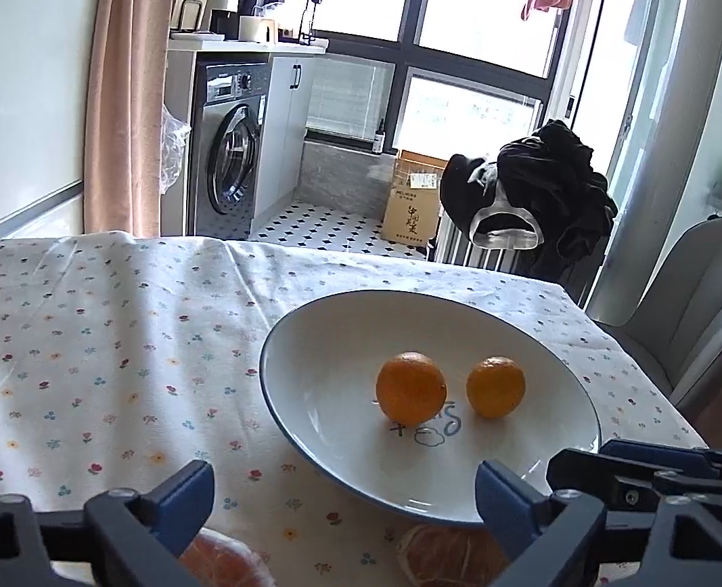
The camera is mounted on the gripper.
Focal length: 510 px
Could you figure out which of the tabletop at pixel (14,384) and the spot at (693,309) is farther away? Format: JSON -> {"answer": "spot at (693,309)"}
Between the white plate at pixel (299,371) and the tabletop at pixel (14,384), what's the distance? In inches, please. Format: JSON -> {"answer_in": 7.4}
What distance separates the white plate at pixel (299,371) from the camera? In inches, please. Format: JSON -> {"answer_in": 11.8}
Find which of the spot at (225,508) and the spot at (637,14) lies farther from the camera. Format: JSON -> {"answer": "spot at (637,14)"}
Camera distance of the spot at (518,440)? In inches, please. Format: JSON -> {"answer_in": 11.8}
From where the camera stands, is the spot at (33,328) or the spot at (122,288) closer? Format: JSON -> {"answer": "spot at (33,328)"}
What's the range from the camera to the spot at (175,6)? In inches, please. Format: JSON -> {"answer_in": 53.6}
